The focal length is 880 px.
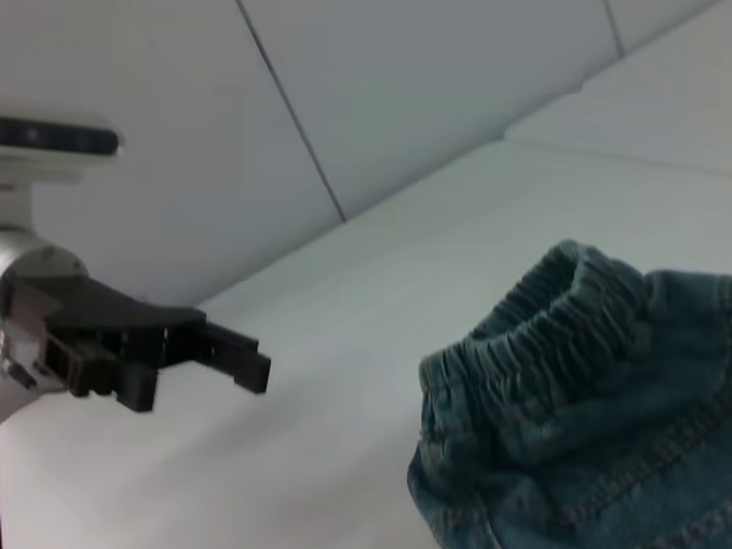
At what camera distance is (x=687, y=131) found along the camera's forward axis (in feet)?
2.538

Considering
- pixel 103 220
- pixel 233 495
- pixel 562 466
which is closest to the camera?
pixel 562 466

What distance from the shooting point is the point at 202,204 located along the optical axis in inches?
35.24

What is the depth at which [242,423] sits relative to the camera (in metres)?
0.659

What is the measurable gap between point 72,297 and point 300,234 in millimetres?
462

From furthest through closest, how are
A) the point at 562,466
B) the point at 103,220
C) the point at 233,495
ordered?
the point at 103,220, the point at 233,495, the point at 562,466

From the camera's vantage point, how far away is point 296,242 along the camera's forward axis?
3.105ft

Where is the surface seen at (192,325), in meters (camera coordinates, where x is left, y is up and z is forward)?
(0.095, -0.028, 0.494)

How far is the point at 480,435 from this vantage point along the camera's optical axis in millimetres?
438

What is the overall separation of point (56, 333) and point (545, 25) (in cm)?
70.9

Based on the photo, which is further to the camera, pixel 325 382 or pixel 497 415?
pixel 325 382

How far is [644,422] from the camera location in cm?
42.7

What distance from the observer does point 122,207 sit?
2.831 feet

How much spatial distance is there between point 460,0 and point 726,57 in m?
0.280

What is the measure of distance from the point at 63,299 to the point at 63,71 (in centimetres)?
38.4

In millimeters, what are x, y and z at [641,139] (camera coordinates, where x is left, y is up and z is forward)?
(-252, 123, 801)

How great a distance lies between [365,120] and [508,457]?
56.7 cm

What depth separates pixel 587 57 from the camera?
102.2 cm

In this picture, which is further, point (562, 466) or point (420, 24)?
point (420, 24)

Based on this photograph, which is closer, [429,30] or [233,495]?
[233,495]

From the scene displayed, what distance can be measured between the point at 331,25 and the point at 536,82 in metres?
0.257

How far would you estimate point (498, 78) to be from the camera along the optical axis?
98.6cm

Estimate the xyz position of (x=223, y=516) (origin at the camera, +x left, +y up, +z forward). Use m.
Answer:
(0.089, -0.151, 0.565)
